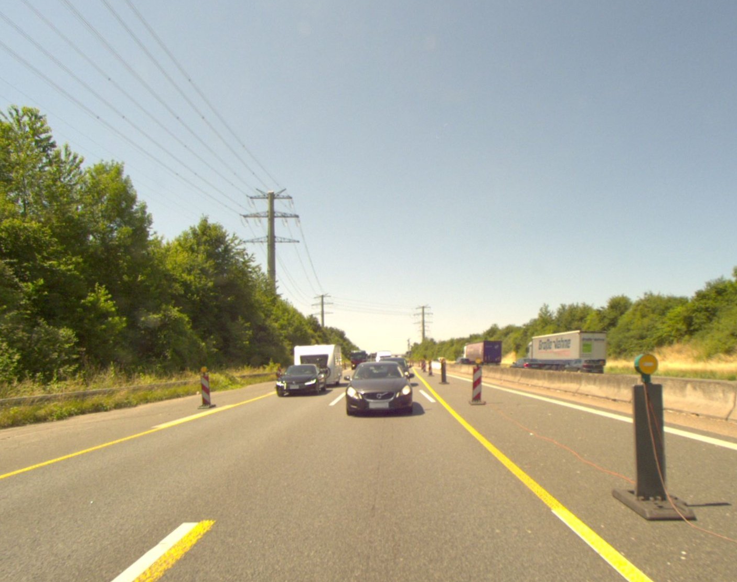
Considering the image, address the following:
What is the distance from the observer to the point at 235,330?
4847 centimetres

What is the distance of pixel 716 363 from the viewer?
125ft

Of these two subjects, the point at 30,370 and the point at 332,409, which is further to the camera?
the point at 30,370

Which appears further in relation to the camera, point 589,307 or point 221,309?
point 589,307

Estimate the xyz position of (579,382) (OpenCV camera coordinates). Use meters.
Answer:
(8.01, 3.49, 17.46)

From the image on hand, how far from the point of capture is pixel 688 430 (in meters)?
9.10

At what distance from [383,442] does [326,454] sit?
1263mm

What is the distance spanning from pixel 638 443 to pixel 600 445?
4086 mm

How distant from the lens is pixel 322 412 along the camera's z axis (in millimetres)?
14532

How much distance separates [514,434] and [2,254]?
2493 cm

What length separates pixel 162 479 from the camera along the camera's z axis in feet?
22.3

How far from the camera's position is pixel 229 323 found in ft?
159

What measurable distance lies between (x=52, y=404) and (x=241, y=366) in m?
23.8

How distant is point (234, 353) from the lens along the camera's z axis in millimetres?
45312

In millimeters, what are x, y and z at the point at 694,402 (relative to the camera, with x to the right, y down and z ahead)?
(7704, 2633, 10701)

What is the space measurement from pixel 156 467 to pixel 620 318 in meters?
70.9

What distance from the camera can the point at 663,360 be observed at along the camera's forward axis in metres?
46.1

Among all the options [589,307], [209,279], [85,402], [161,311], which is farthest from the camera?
[589,307]

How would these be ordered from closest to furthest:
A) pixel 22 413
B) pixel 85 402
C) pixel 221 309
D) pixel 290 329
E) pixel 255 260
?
pixel 22 413 < pixel 85 402 < pixel 221 309 < pixel 255 260 < pixel 290 329

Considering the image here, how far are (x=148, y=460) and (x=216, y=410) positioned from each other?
352 inches

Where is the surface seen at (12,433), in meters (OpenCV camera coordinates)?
(-9.65, 3.92, 12.90)

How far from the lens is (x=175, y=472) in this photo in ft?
23.6

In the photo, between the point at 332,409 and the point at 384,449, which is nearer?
the point at 384,449
